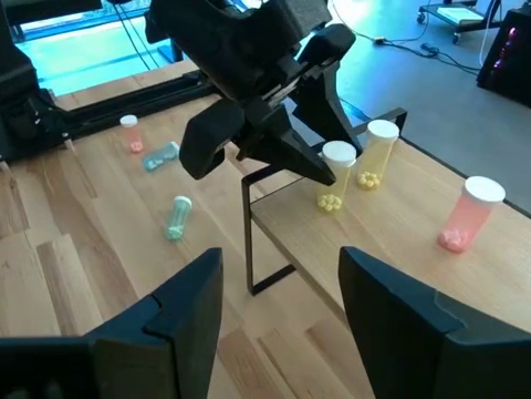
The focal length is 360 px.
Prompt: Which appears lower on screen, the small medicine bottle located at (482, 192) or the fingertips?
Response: the fingertips

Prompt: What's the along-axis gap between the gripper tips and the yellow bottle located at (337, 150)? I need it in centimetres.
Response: 19 centimetres

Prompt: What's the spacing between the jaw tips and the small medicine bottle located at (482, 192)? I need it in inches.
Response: 8 inches

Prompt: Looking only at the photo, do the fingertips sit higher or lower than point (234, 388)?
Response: higher

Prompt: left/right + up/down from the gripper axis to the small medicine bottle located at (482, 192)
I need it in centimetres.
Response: right 15 centimetres and down 3 centimetres

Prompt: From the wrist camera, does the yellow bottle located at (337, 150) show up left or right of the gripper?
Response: right

